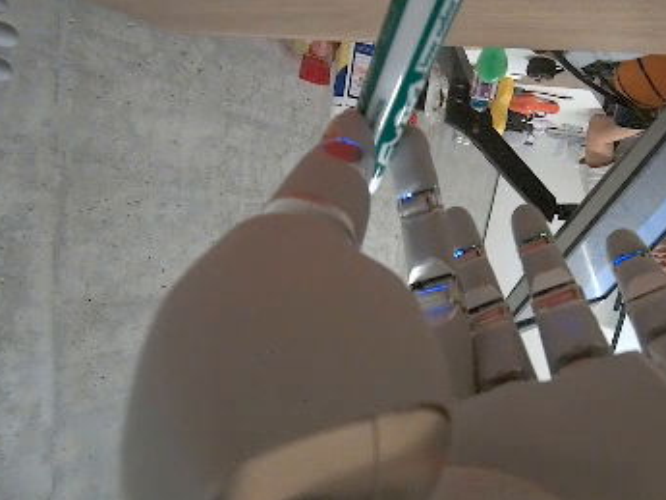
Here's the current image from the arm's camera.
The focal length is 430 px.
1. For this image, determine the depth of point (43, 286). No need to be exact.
Roughly 87 cm from the viewpoint.
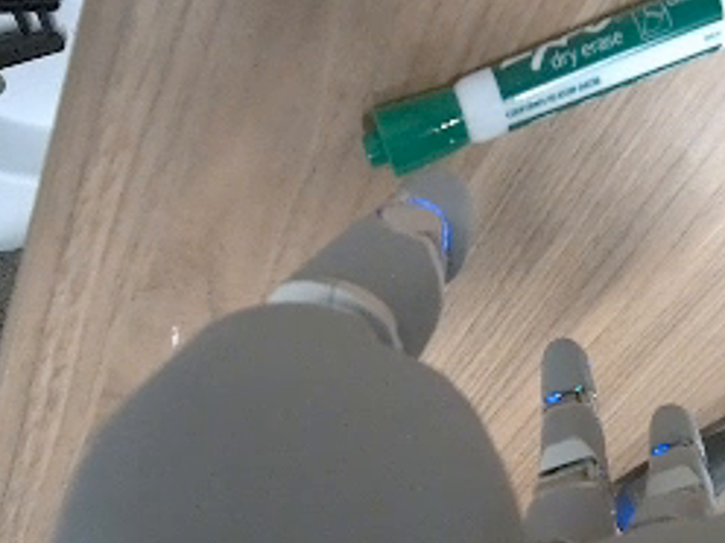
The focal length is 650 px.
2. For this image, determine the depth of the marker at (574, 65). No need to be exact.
Roughly 17 cm from the viewpoint.
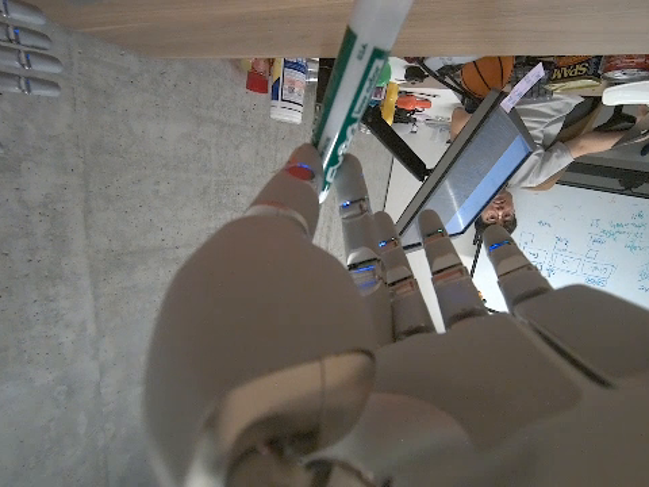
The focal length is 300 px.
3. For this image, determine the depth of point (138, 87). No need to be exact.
Roughly 88 cm from the viewpoint.
